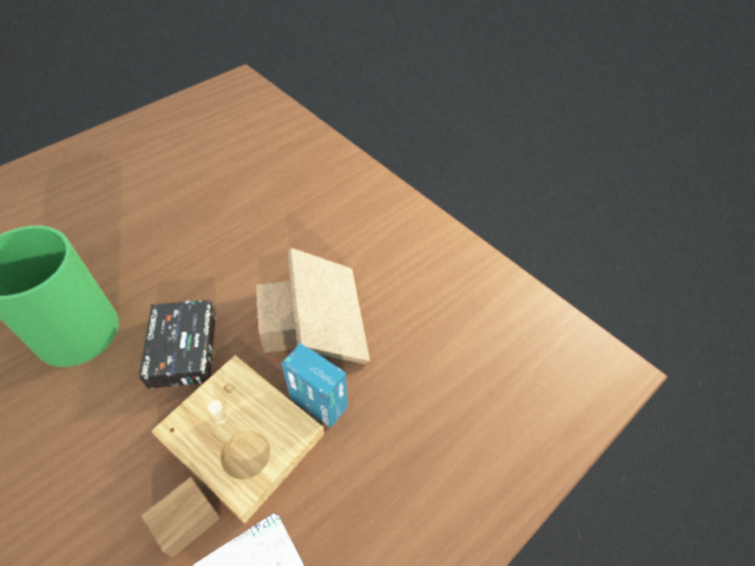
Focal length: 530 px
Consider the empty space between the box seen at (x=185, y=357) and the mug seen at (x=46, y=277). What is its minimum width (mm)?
38
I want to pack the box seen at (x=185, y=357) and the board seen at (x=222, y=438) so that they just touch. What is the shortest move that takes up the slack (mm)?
6
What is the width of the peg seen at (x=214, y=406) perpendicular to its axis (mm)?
10
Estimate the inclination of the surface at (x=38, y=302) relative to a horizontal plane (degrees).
90
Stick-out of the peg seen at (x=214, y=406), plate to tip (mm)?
24
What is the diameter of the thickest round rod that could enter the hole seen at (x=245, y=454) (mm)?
40
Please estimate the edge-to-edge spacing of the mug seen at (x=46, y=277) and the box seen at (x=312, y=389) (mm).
186
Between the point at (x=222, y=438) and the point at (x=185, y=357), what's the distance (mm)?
83
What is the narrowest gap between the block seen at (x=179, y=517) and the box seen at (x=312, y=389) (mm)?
102
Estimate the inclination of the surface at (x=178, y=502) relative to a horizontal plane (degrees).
0
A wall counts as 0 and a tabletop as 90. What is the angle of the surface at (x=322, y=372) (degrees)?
90
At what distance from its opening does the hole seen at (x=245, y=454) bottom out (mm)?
12
